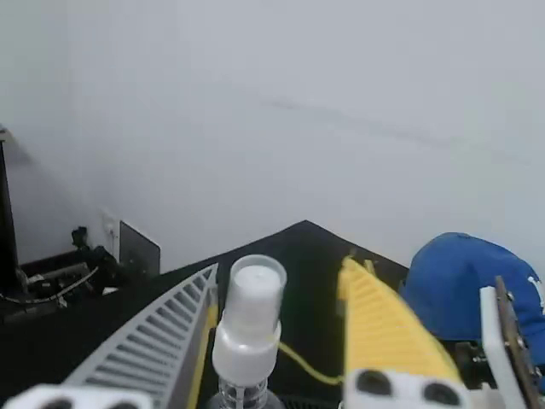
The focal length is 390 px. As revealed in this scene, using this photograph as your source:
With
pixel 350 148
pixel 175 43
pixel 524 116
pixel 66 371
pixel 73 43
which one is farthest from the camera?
pixel 73 43

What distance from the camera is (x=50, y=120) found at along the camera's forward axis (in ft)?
4.977

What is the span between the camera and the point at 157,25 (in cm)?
107.4

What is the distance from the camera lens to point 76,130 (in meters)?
1.560

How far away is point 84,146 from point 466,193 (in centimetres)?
141.9

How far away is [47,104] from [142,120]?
53.7 centimetres

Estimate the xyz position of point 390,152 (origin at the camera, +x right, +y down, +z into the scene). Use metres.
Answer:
(0.222, -0.098, 0.738)

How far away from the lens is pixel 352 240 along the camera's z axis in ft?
2.730

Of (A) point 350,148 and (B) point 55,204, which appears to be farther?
(B) point 55,204

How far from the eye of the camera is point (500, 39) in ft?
1.926

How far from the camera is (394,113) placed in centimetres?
71.6

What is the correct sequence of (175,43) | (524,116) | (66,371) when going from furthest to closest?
(175,43), (524,116), (66,371)

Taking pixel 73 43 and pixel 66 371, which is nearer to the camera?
pixel 66 371

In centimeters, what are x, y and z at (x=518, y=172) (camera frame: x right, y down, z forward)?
(37.9, -5.0, 61.0)

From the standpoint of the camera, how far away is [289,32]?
817 mm

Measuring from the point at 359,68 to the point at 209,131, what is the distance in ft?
1.521

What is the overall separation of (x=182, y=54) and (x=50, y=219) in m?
1.035

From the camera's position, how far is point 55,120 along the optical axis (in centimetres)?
152.3

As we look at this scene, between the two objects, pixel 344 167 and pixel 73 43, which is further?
pixel 73 43

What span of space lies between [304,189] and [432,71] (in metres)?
0.358

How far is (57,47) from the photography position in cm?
143.8

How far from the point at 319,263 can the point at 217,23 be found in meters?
0.632

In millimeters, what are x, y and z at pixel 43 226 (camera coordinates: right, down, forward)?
(-975, 95, 1639)
